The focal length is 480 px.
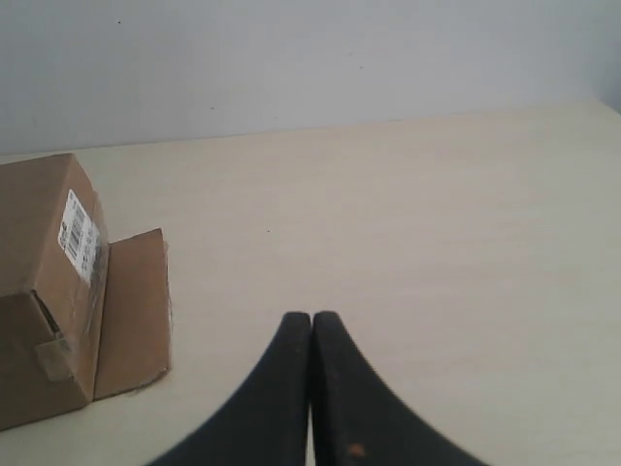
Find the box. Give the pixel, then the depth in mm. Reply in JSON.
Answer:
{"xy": [40, 291], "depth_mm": 261}

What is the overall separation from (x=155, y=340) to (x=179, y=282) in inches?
2.91

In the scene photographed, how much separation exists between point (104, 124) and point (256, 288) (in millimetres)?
406

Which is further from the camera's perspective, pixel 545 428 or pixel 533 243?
pixel 533 243

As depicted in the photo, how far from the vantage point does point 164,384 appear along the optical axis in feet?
1.088

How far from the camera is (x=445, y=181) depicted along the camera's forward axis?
0.545 meters

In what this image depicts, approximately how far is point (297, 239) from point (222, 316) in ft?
0.384

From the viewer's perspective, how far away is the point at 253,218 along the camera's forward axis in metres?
0.502

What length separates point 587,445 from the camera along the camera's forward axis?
27.9 centimetres

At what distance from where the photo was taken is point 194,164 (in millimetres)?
621

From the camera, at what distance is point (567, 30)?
631 millimetres

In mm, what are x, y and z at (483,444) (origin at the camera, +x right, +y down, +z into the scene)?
(102, 135, 284)

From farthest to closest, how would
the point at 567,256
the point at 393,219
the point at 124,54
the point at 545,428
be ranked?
the point at 124,54, the point at 393,219, the point at 567,256, the point at 545,428

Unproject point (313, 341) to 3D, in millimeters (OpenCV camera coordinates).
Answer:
(1, 26, 99)

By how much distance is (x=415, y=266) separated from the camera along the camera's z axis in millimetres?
421

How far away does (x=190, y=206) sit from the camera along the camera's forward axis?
1.748ft

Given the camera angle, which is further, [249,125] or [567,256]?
[249,125]

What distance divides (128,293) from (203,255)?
0.253ft
